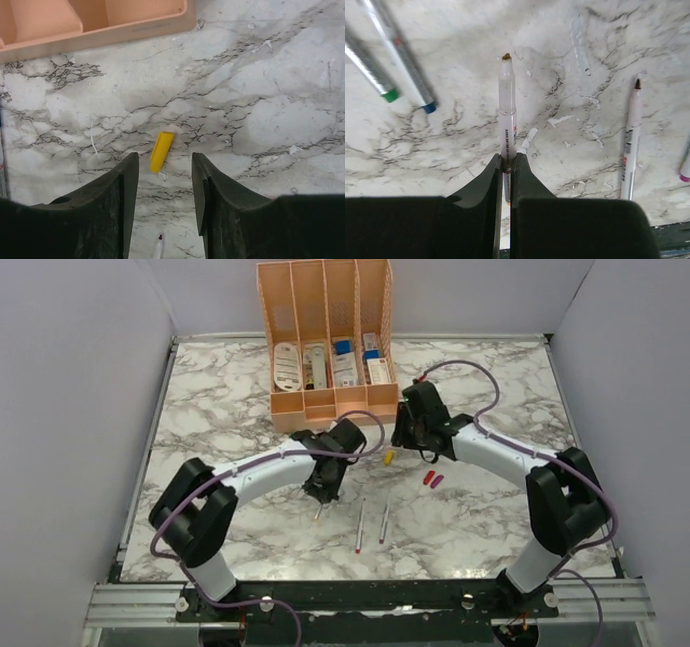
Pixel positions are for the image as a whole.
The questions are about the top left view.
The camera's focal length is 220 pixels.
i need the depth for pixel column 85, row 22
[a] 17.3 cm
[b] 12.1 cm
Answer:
[a]
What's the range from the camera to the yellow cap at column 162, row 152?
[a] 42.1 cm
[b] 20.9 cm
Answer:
[b]
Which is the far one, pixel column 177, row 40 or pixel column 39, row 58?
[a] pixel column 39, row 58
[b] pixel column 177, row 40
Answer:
[a]
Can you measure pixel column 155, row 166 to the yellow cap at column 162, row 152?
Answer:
1.6 cm
